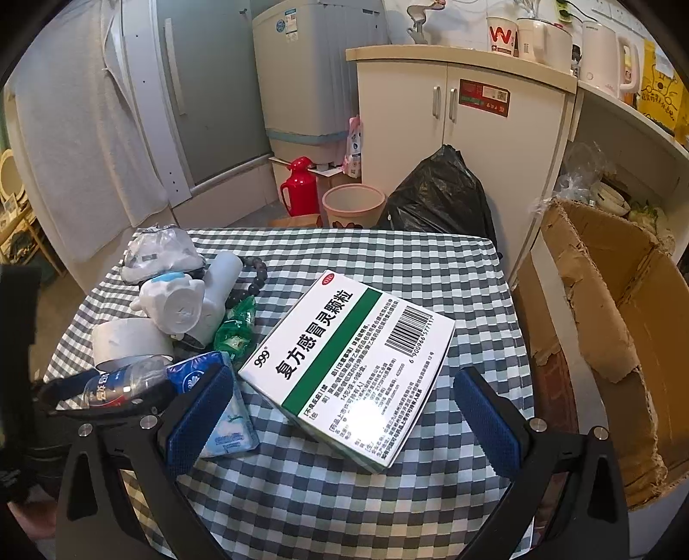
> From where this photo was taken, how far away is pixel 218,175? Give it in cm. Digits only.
114.7
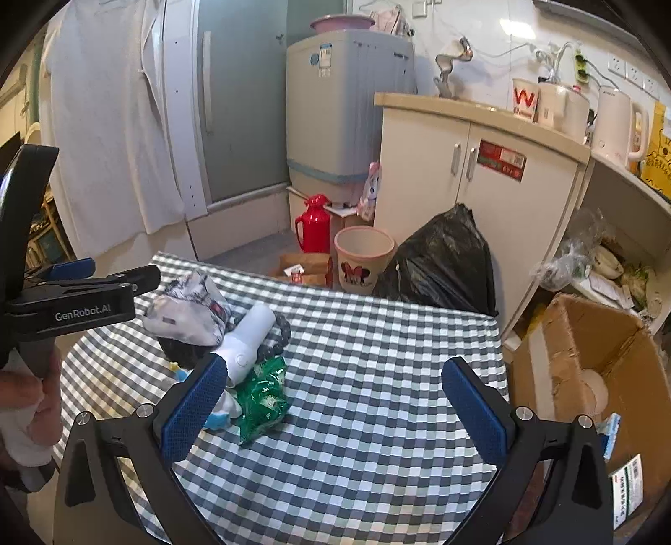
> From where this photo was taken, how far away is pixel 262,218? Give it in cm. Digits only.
139.5
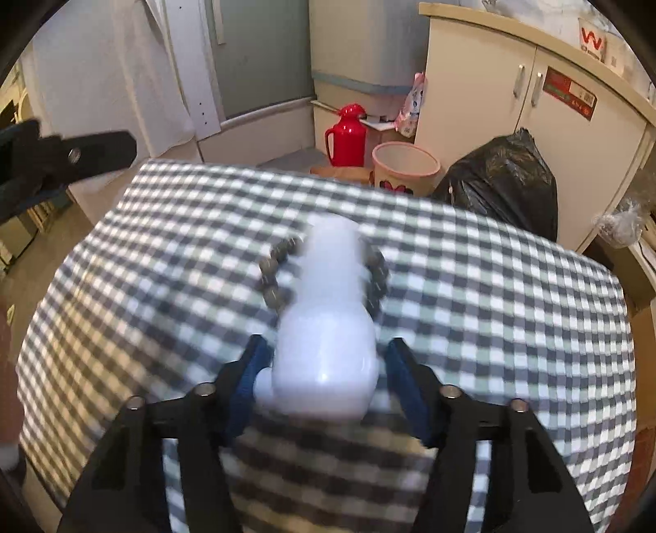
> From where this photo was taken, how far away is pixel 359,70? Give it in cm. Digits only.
68.2
